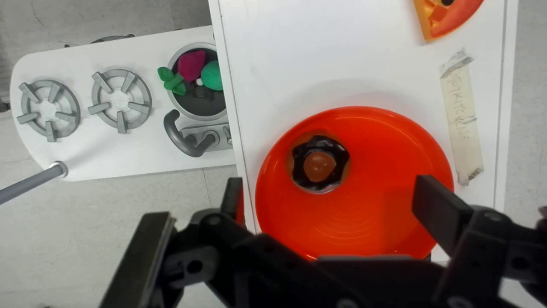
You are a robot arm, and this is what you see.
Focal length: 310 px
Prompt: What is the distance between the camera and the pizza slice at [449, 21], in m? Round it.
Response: 0.26 m

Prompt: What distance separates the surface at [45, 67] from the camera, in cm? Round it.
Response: 68 cm

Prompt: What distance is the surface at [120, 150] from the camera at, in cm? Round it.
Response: 73 cm

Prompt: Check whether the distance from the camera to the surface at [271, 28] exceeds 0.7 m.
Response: No

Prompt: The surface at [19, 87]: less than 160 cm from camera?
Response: Yes

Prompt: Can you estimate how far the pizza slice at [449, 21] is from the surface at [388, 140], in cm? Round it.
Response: 11 cm

